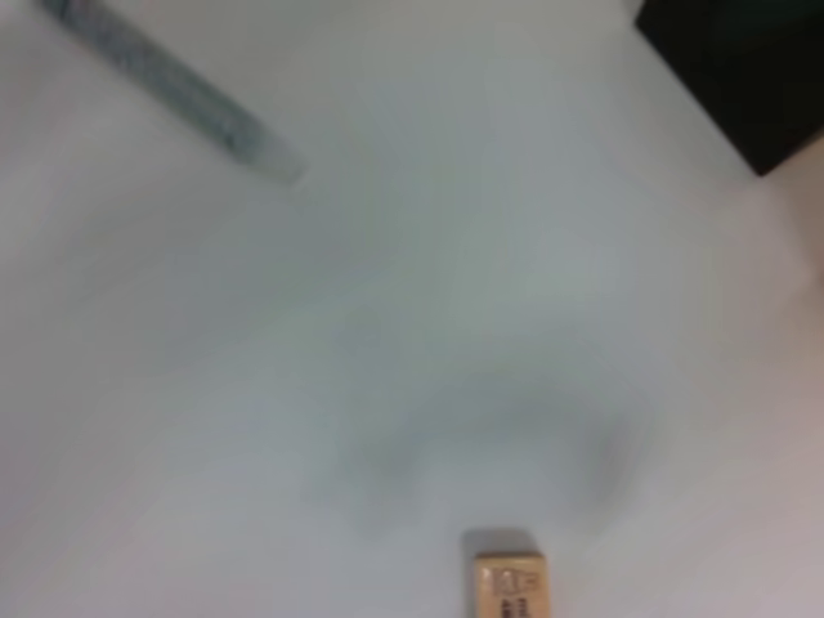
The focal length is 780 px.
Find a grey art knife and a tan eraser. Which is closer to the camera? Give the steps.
Grey art knife: pixel (168, 84), depth ~ 26.8 cm
Tan eraser: pixel (509, 587), depth ~ 23.4 cm
Depths: 23.4 < 26.8
Answer: tan eraser
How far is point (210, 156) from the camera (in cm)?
26.7
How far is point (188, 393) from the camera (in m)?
0.254
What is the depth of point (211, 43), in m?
0.273
